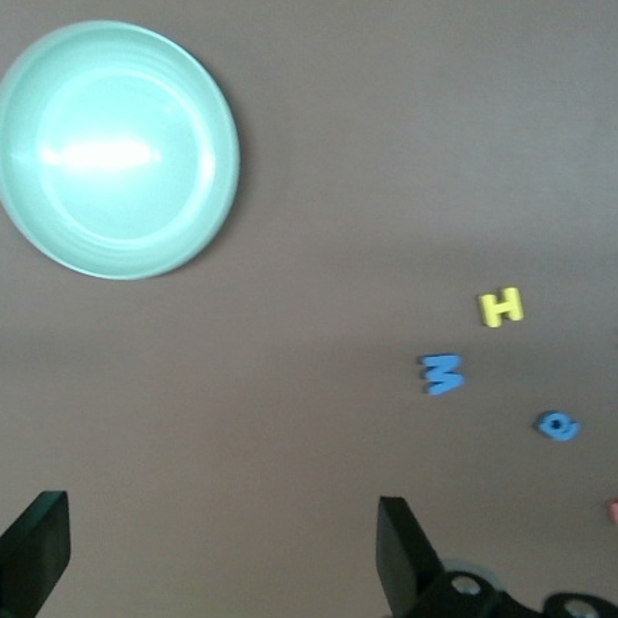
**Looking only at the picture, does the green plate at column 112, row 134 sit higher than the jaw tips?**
Yes.

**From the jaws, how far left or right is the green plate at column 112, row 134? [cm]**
My estimate is 11.1 cm left.

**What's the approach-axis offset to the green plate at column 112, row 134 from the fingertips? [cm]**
About 29.2 cm, forward only.

